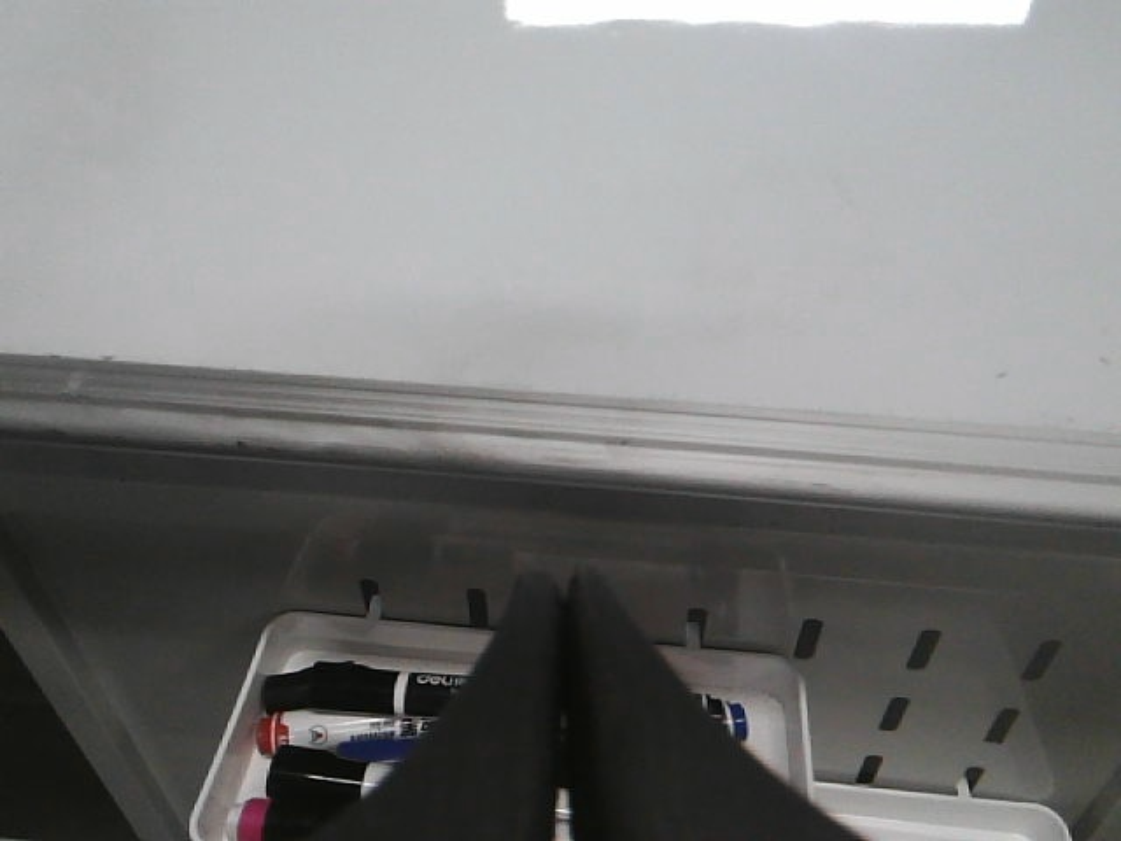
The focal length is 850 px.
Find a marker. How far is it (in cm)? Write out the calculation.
Location: (352, 687)
Edges: (363, 712), (364, 667)
Span in pixels = sqrt((364 - 363)^2 + (712 - 667)^2) = 45 px
Actual span: about 1.5 cm
Depth = focal length * actual span / span in pixels = 850 * 1.5 / 45 = 28.3 cm
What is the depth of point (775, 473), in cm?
19.9
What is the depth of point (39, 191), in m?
0.21
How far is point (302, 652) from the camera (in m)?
0.33
